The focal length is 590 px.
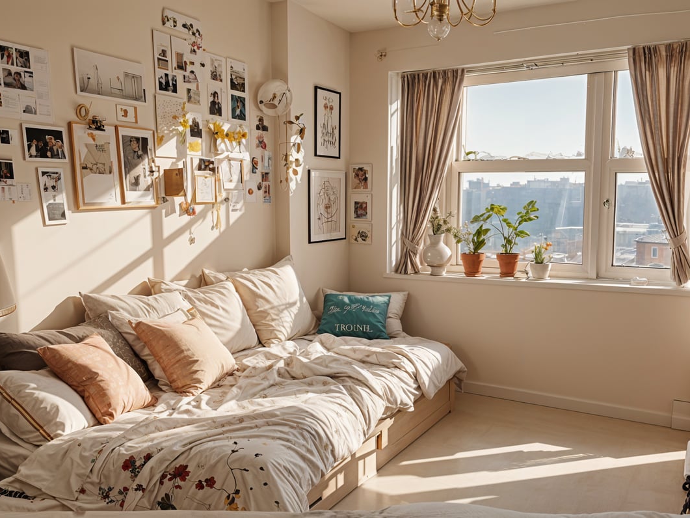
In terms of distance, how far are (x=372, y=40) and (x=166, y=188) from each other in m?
2.11

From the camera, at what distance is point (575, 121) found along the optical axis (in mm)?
3972

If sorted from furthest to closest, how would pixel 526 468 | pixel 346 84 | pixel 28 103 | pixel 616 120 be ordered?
pixel 346 84 → pixel 616 120 → pixel 526 468 → pixel 28 103

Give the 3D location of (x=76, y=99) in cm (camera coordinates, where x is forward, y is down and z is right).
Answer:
(274, -74, -125)

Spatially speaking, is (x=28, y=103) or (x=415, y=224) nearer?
(x=28, y=103)

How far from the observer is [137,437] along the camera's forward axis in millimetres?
2210

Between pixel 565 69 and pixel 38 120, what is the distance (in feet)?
10.5

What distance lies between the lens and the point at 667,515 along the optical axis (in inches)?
42.8

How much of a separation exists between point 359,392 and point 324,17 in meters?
2.71

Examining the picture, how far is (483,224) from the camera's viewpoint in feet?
14.2

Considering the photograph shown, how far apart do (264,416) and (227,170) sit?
1741 millimetres

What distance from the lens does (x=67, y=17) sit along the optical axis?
2.69 m

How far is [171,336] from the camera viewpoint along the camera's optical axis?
2.76 m

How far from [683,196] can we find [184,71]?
3058 millimetres

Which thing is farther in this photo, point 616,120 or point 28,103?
point 616,120

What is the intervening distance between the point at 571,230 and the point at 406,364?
1642mm

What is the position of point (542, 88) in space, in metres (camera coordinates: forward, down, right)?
(4.08, -1.20, 1.38)

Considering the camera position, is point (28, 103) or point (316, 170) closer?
point (28, 103)

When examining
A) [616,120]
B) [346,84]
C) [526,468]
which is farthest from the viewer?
[346,84]

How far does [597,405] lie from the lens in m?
3.78

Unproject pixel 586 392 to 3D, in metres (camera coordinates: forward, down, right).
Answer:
(3.82, 0.87, 1.59)

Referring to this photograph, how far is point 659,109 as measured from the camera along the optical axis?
3.56m

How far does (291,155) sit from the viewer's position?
13.1 ft
